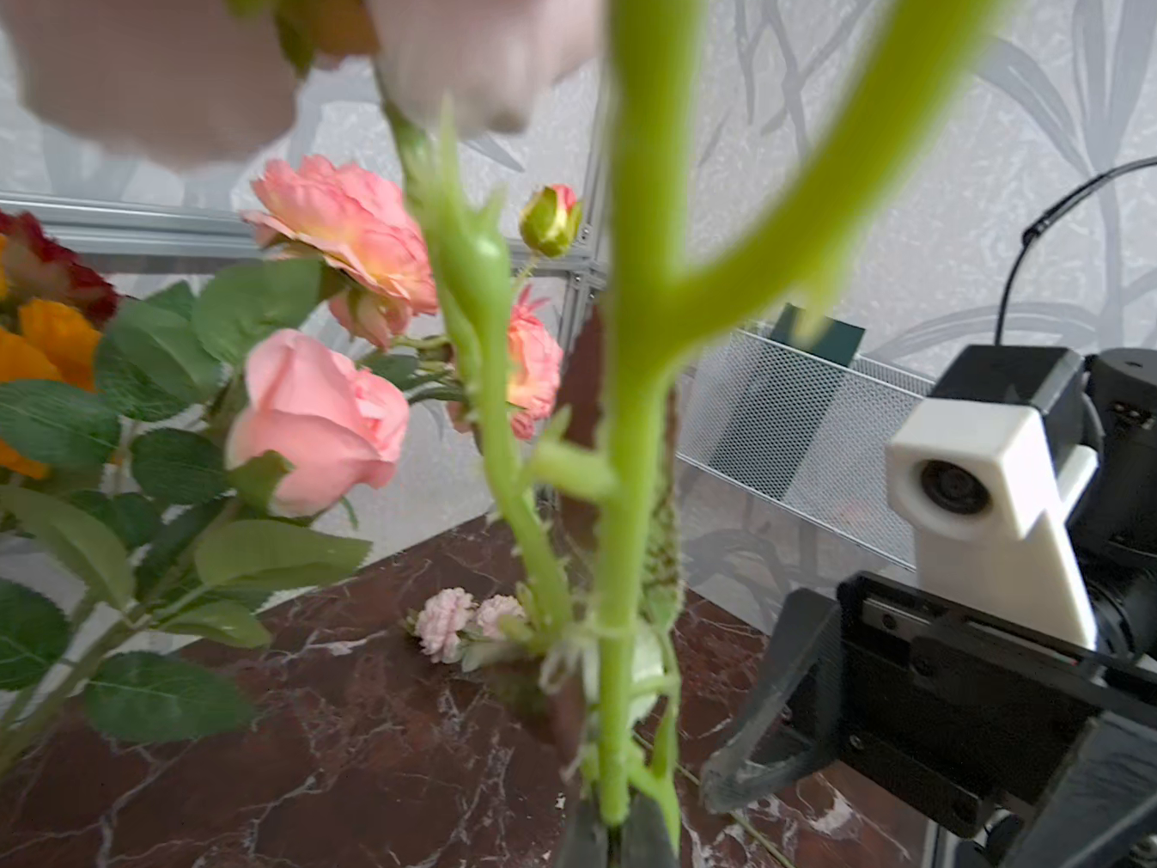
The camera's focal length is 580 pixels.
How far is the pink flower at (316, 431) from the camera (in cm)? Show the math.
True size ≈ 5.3 cm
Opposite edges: (296, 516), (336, 353)
Size in pixels = √((336 - 296)² + (516 - 353)²) = 168 px
Depth = focal length × true size / size in pixels = 580 × 5.3 / 168 = 18.3 cm
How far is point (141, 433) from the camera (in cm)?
23.9
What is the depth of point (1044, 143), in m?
0.599
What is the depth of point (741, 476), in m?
0.767
